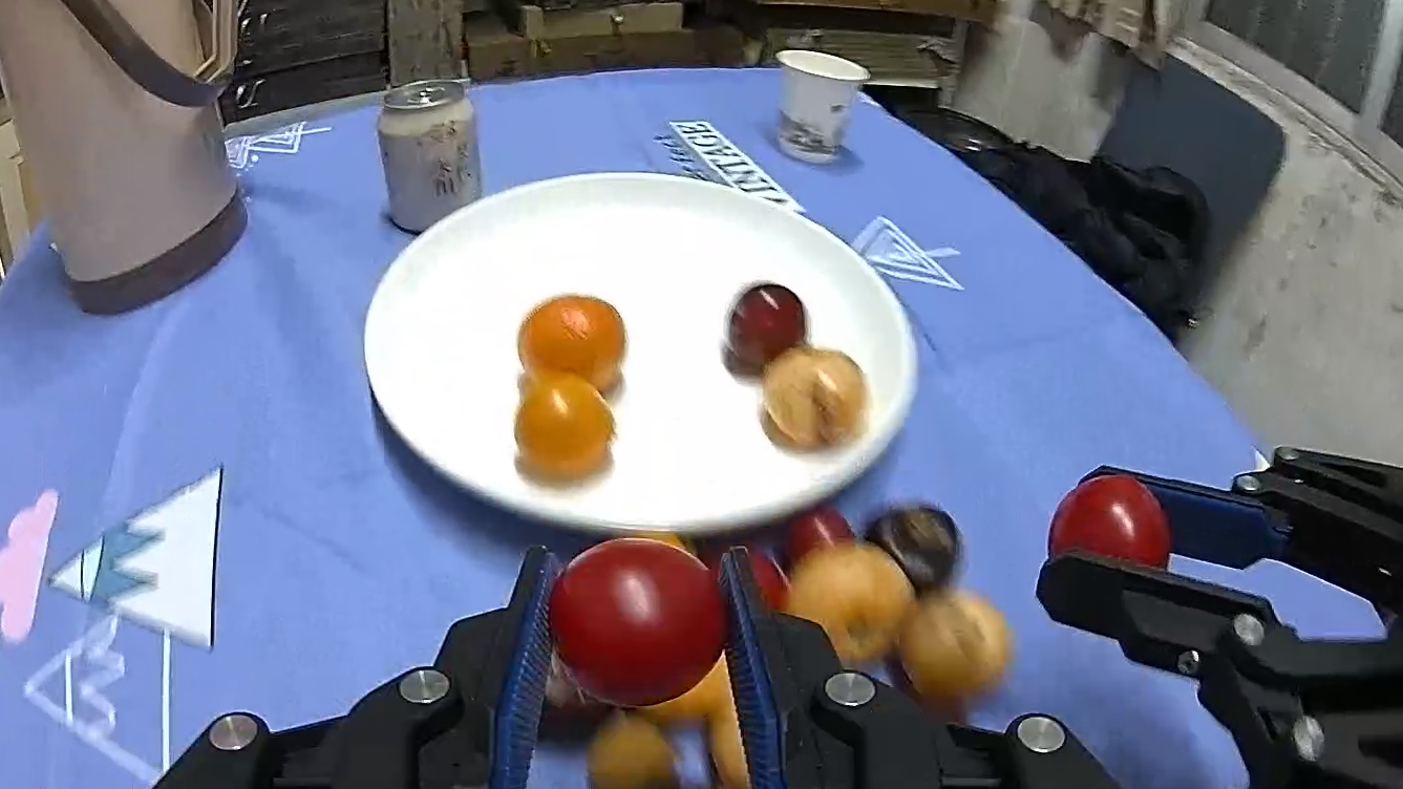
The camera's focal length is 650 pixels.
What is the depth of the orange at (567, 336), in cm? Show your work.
True span: about 4.4 cm
Edge pixels: (522, 326), (624, 350)
Span in pixels = sqrt((624 - 522)^2 + (350 - 326)^2) = 105 px
Distance from the camera = focal length * true span / span in pixels = 650 * 4.4 / 105 = 27.2 cm
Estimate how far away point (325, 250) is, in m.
0.38
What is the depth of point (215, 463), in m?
0.26
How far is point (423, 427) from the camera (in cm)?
24.6
